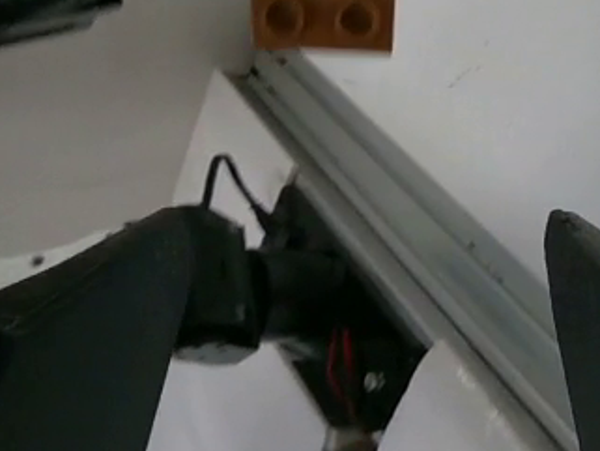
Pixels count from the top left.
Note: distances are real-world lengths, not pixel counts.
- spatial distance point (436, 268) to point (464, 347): 0.052 meters
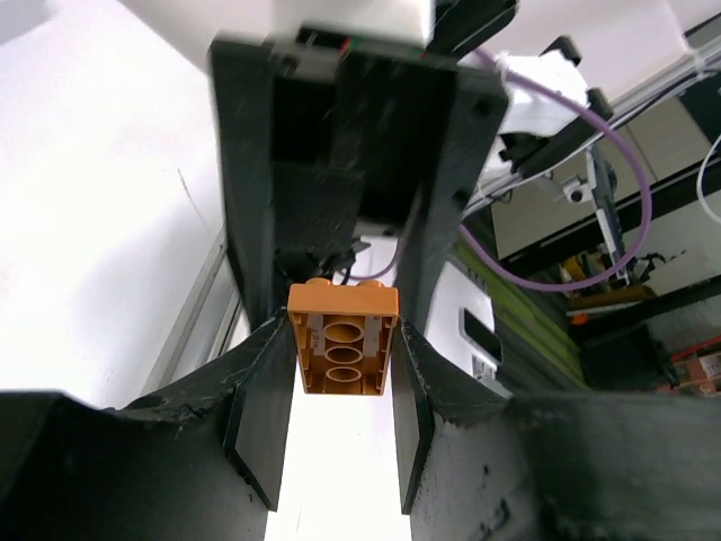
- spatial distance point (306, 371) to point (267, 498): 0.068 meters
